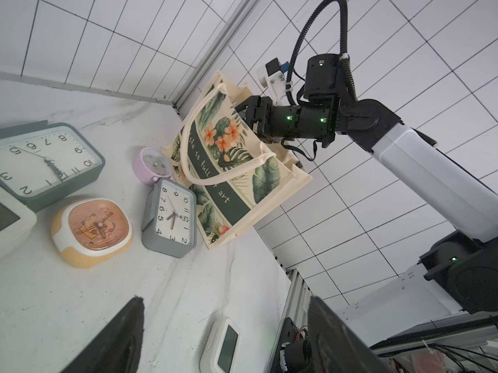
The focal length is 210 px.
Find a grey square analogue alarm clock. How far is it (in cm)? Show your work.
Location: (170, 213)
Edge pixels: (165, 253), (178, 184)
Apparent span = sqrt((178 - 165)^2 + (253 - 184)^2) = 70 px
True span ≈ 14.8 cm
Distance from the camera = focal length * true span / apparent span = 210 * 14.8 / 70 = 44.4 cm
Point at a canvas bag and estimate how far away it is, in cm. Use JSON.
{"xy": [240, 174], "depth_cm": 38.8}
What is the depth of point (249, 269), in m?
0.564
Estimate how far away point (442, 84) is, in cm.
47.9
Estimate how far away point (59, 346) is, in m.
0.244
